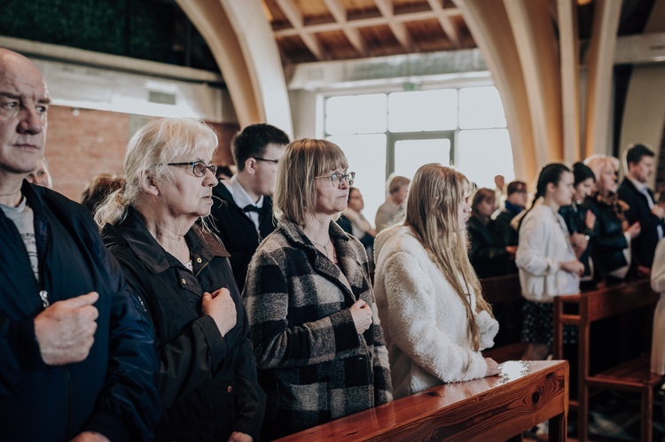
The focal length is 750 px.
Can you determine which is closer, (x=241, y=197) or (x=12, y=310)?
(x=12, y=310)

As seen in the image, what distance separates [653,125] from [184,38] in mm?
7806

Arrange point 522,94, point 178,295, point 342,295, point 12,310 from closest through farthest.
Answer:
point 12,310
point 178,295
point 342,295
point 522,94

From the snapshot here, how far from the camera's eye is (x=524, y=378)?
8.98ft

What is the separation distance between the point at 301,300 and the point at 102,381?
89 centimetres

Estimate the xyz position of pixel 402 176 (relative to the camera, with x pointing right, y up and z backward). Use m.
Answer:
(0.69, 0.43, -7.39)

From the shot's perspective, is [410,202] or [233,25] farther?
[233,25]

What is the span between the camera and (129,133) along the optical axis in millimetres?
12203

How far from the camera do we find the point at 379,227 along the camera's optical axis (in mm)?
6383

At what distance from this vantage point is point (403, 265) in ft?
9.11

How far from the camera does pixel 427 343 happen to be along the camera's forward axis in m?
2.70

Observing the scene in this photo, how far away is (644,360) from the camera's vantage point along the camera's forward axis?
5156mm

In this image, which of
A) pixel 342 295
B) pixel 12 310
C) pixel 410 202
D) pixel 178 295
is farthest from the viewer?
pixel 410 202

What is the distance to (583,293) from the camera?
4.82 meters

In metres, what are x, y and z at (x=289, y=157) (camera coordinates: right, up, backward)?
(-0.15, 0.22, -2.59)

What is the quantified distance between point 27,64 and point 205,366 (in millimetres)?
824

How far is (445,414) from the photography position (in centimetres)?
236

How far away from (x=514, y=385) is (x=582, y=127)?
8.95 metres

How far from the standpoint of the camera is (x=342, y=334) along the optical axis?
239cm

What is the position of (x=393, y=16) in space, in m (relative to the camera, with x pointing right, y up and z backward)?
(0.96, 3.23, -11.91)

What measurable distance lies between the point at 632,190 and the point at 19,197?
554 centimetres

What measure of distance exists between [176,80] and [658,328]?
390 inches

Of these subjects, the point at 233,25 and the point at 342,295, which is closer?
the point at 342,295
